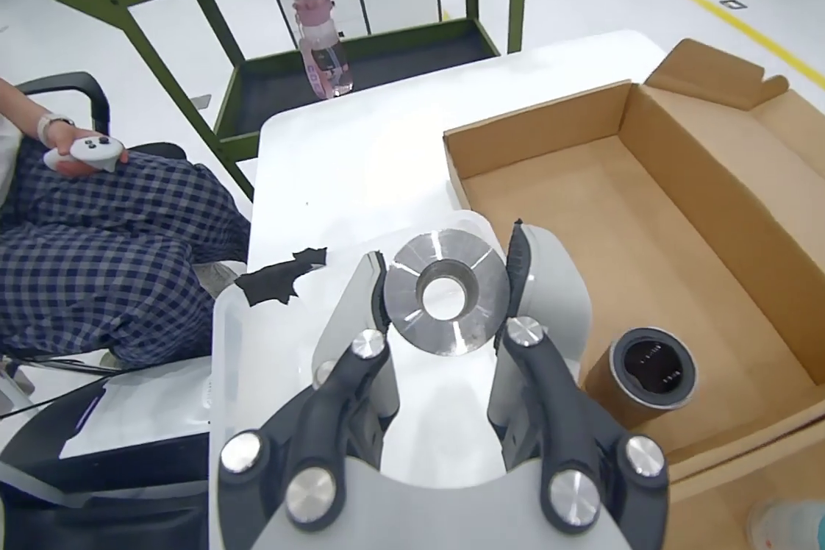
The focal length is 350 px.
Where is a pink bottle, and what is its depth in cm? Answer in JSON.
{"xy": [321, 48], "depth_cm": 77.0}
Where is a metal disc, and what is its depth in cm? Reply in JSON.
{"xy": [452, 253], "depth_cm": 11.5}
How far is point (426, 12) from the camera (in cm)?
174.9
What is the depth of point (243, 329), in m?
0.254
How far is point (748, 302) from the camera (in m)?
0.281
